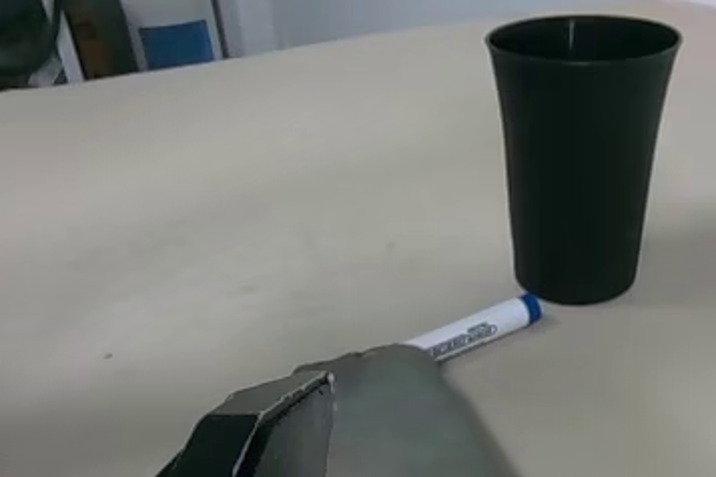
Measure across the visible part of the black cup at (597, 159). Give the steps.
Real size ≈ 12.5 cm
Edge pixels: (580, 14), (614, 296)
Apparent size = √((614 − 580)² + (296 − 14)²) = 284 px
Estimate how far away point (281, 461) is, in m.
0.080
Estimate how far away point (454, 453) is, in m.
0.243
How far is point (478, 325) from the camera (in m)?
0.320
